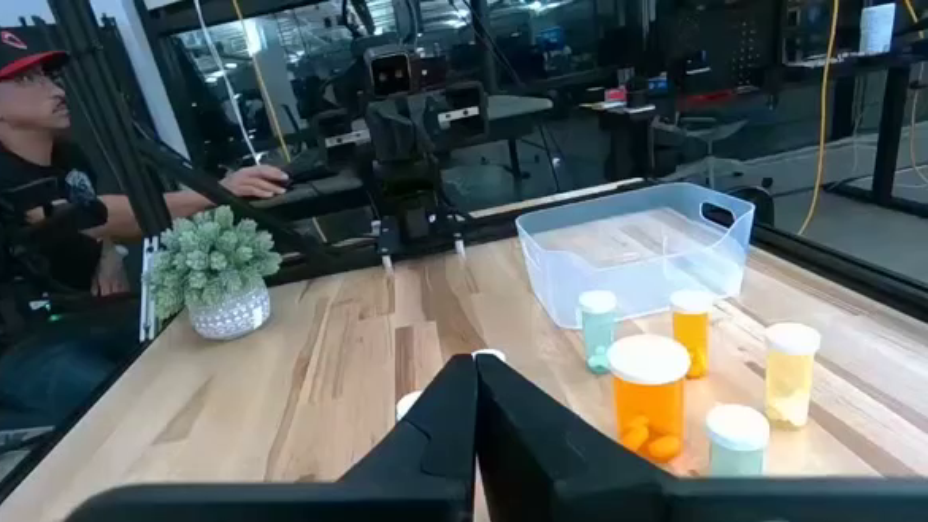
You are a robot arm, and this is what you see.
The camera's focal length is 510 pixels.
Horizontally in the photo, is the path from the large white cap at <792, 338> to the pale greenish medicine bottle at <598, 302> to the right or to the left?
Left
Moving the gripper 10 centimeters ahead, are its fingertips carried past the pale greenish medicine bottle? Return a boolean.
False
